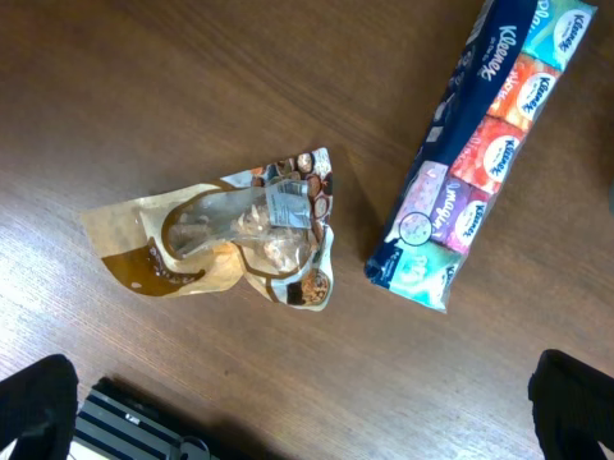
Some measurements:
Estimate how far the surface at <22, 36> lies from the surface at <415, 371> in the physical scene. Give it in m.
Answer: 0.483 metres
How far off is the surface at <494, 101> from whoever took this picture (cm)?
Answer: 31.1 centimetres
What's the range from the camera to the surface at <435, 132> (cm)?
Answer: 33.9 centimetres
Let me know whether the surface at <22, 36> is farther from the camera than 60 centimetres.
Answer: no
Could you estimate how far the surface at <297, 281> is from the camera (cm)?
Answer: 34.2 centimetres
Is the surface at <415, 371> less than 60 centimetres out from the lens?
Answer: yes
